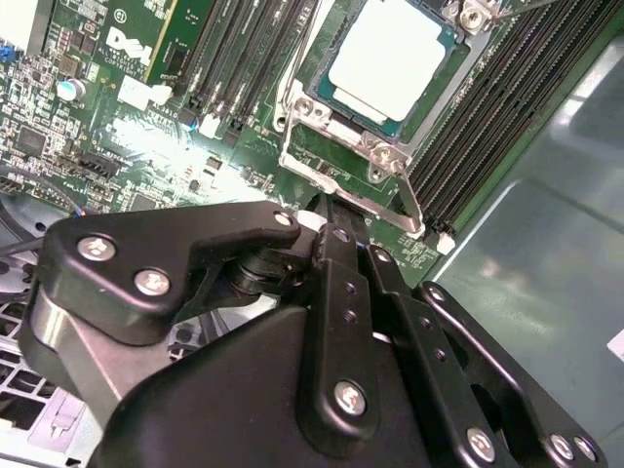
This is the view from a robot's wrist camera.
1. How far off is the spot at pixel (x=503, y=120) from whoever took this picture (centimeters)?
19.4 centimeters
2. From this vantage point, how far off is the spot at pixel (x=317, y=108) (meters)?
0.182 meters
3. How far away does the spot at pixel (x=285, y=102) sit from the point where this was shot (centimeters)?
18.2 centimeters
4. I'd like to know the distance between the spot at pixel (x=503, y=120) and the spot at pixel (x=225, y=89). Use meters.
0.138 meters
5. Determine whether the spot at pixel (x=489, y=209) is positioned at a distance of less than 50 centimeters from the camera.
yes
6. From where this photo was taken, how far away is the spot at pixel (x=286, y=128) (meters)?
0.188 meters
